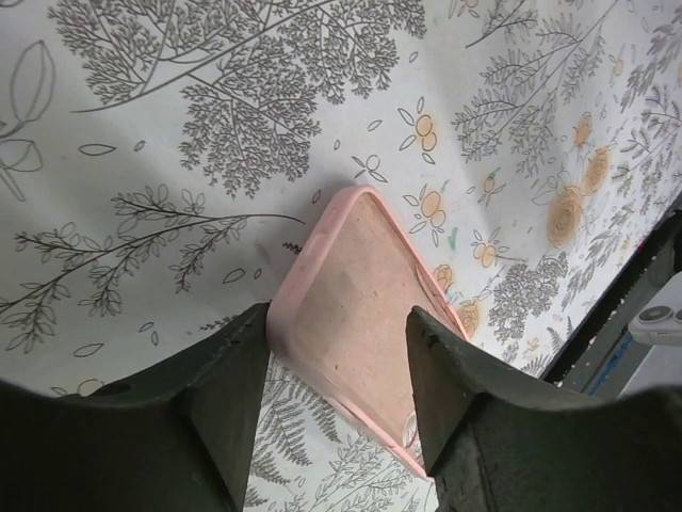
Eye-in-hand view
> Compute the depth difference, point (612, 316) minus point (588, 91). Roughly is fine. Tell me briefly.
Behind point (588, 91), at a greater camera distance, sits point (612, 316), by 12 cm.
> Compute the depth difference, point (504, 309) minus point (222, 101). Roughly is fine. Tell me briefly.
Behind point (222, 101), at a greater camera distance, sits point (504, 309), by 13 cm.
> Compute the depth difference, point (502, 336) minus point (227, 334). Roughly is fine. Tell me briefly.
Behind point (227, 334), at a greater camera distance, sits point (502, 336), by 16 cm.
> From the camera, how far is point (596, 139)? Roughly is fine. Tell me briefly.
Looking through the camera, point (596, 139) is about 27 cm away.
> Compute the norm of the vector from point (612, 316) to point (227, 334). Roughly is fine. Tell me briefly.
As the crow flies, point (612, 316) to point (227, 334) is 37 cm.
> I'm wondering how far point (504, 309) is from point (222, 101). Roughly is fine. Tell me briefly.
Point (222, 101) and point (504, 309) sit about 21 cm from each other.
